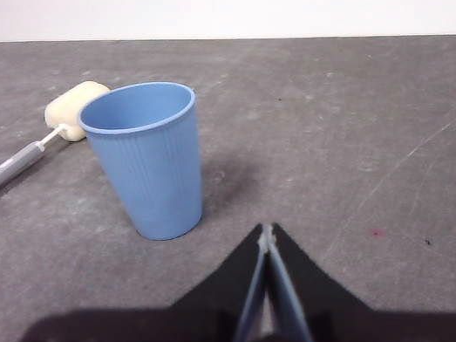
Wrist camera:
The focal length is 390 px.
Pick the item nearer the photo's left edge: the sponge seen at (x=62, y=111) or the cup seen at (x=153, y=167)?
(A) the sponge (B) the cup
A
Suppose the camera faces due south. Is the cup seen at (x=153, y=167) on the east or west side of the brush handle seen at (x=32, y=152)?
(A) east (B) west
B
